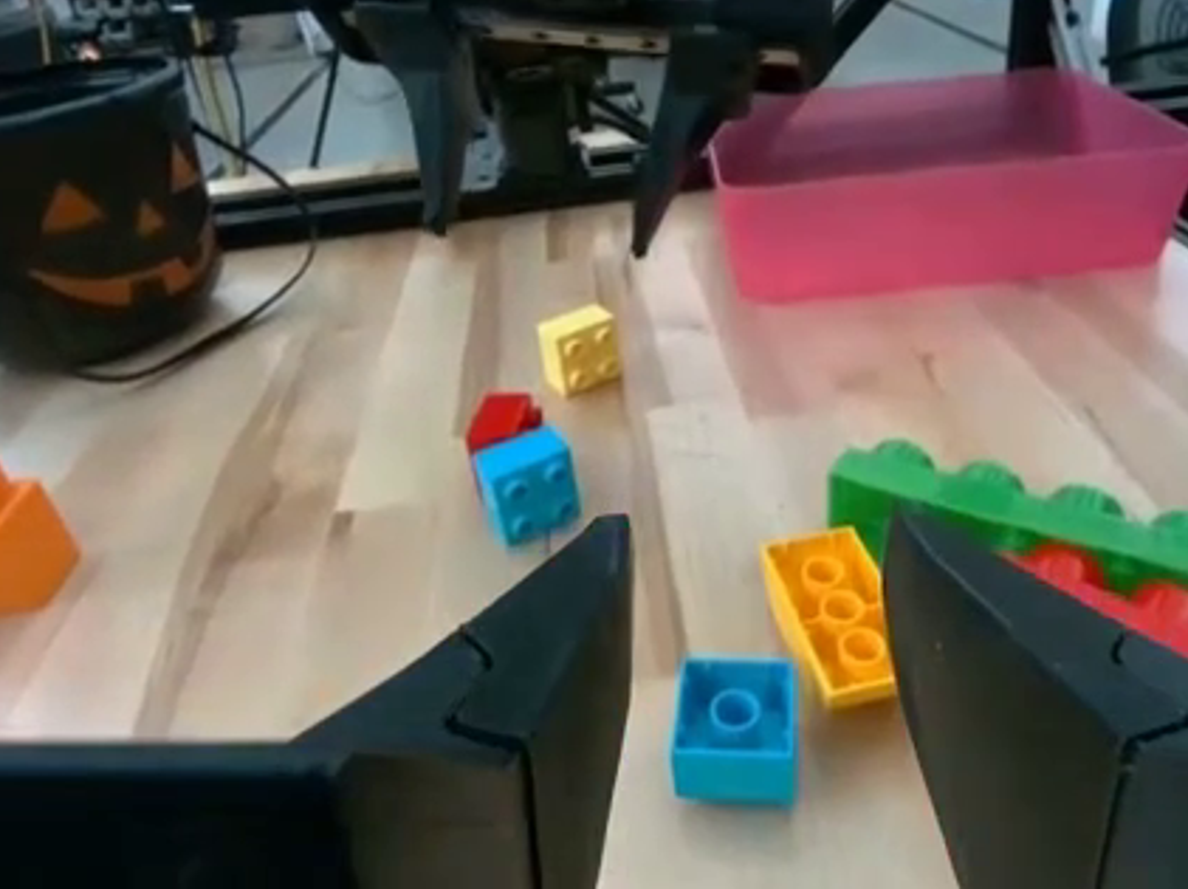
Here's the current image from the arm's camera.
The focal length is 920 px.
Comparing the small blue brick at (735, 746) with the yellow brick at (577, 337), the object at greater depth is the yellow brick.
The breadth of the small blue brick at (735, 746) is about 0.03 metres.
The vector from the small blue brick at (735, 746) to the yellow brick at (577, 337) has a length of 0.23 metres.
